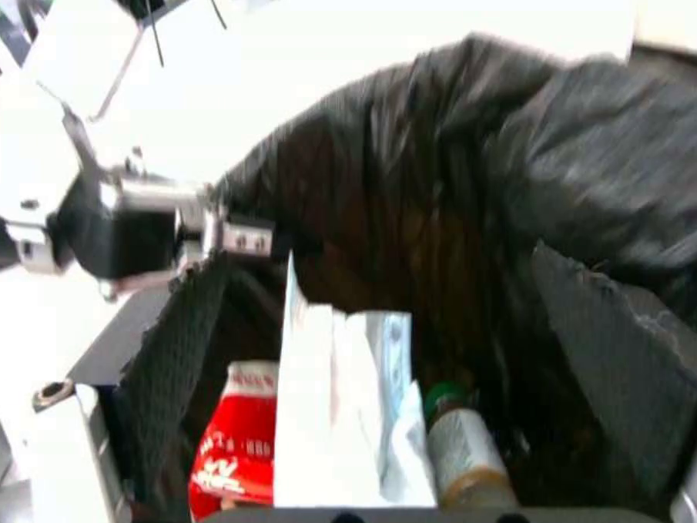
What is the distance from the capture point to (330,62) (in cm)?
59.7

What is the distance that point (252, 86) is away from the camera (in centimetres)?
55.8

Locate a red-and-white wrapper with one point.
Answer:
(236, 448)

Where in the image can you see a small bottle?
(463,455)

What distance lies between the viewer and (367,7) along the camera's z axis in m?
0.59

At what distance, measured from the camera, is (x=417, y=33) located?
647mm

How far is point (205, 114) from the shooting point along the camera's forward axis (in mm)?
550

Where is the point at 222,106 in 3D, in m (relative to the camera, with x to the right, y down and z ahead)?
(-0.184, -0.171, 0.553)

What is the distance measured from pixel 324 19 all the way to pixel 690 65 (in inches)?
32.92

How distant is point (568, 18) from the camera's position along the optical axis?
0.78m

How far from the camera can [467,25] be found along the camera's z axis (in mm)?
676

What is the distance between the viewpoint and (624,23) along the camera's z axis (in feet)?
2.82

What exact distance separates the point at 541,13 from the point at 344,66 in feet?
1.46

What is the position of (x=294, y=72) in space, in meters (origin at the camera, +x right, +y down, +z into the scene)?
(-0.082, -0.217, 0.575)

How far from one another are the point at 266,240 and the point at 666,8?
3.423ft

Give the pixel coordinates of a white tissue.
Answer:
(337, 418)
